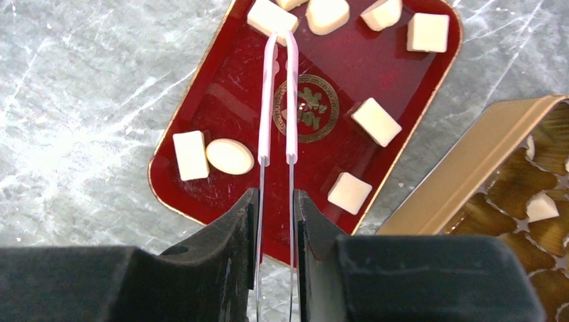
1. Looking at this frame, how far are the fingertips from the gold compartment tin near x=473, y=194? A rough figure will do.
143mm
2. Is the red tray near x=358, y=66 sitting left or right of the fingertips?
right
3. Tell me how much farther the gripper must advance to line up with the tweezers near x=269, y=64. A rough figure will do.
79mm
